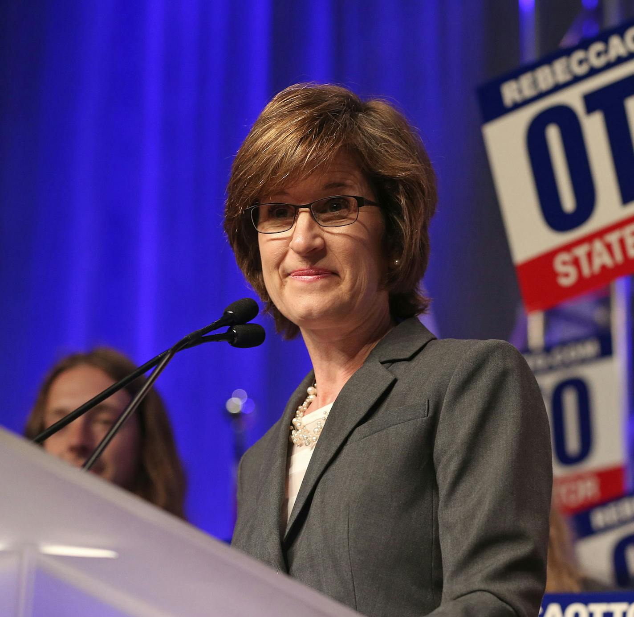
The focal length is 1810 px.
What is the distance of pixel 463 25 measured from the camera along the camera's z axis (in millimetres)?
7094

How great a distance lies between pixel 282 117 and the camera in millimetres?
3039

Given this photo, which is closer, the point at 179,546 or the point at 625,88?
the point at 179,546

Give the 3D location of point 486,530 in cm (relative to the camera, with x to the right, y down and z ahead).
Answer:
(20, 26, 215)

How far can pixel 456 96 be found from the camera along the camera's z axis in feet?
23.1

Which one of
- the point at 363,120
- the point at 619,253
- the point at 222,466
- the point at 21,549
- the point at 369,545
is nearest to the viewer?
the point at 21,549

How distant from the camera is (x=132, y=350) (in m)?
8.46

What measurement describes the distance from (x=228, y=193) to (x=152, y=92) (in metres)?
5.68

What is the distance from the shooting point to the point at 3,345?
352 inches

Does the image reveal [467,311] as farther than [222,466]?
No

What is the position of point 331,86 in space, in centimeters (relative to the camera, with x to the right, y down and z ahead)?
(3, -40, 324)

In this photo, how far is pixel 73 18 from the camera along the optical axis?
9.27 m

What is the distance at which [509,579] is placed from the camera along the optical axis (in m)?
2.10

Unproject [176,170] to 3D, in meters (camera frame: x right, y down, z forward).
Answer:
(-0.67, -0.65, 8.56)

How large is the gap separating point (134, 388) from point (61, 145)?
318cm

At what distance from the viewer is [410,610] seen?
7.67 feet

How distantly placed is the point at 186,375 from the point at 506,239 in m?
2.10

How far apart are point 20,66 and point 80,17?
1.32 ft

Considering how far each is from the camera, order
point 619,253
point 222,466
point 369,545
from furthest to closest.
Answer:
1. point 222,466
2. point 619,253
3. point 369,545

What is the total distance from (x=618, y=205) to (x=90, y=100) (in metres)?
3.59

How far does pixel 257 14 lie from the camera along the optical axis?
8461 mm

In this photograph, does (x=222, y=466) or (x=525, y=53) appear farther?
(x=222, y=466)

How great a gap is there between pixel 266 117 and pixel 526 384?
0.84m
